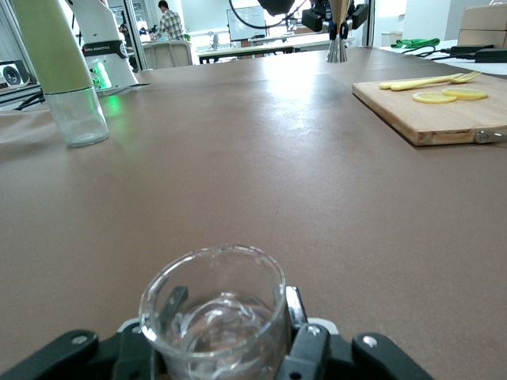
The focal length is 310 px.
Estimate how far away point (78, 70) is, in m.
0.448
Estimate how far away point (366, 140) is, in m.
0.371
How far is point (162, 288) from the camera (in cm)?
13.7
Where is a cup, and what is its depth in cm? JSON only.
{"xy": [214, 308], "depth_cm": 14.0}
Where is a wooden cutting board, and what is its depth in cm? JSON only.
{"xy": [449, 123], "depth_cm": 34.7}
